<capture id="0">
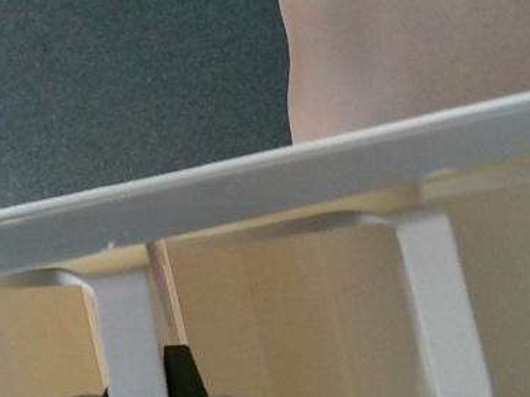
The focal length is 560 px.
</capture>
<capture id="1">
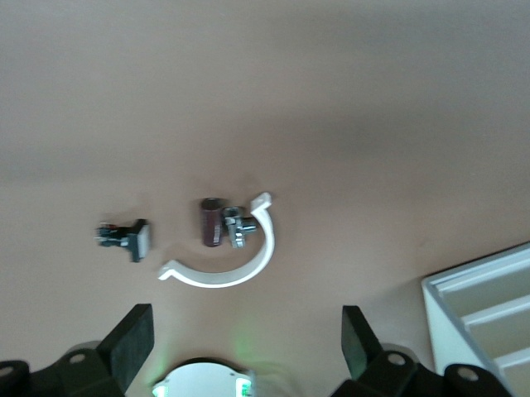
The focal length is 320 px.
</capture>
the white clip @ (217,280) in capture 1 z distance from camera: 48 centimetres
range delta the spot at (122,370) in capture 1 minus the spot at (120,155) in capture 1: -26 centimetres
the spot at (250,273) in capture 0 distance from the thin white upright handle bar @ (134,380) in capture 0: 9 centimetres
